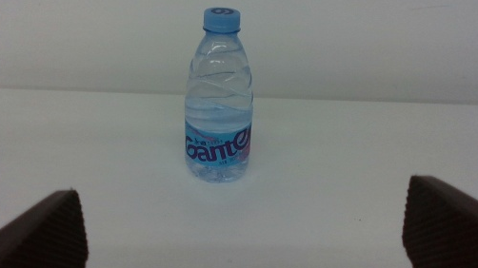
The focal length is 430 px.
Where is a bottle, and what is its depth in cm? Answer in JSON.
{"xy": [220, 92], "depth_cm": 38.9}
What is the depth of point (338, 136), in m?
0.54
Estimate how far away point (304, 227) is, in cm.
39.1
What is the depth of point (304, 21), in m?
0.62
